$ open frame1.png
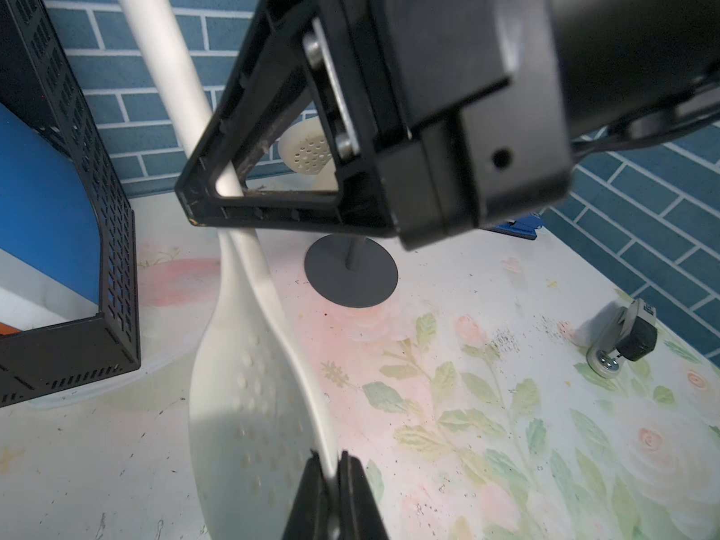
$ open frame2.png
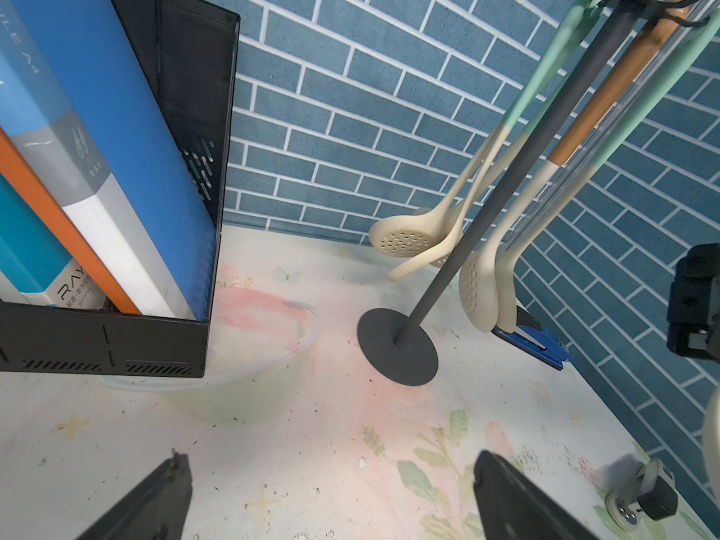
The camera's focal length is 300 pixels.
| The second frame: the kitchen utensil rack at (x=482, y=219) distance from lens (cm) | 35.7 |
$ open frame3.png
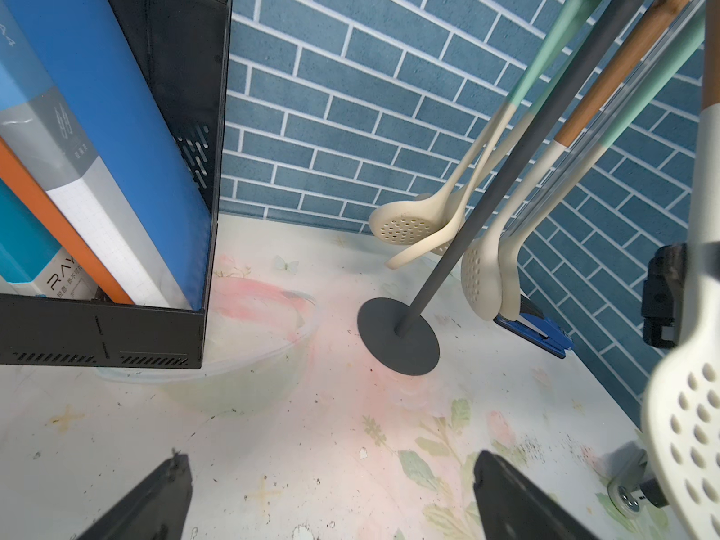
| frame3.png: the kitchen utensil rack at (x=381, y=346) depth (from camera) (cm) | 44.4 |
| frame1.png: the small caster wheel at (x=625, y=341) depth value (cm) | 40.8 |
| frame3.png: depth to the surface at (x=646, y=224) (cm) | 63.0 |
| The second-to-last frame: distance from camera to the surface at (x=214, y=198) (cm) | 45.8 |
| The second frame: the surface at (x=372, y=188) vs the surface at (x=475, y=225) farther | surface at (x=372, y=188) |
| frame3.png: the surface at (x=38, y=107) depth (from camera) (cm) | 16.2 |
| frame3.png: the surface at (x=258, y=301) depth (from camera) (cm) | 41.2 |
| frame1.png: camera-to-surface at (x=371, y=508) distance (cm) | 6.7 |
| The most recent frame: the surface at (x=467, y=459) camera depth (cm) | 37.7 |
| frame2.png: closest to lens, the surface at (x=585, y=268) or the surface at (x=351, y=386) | surface at (x=351, y=386) |
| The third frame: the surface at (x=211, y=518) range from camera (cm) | 23.3 |
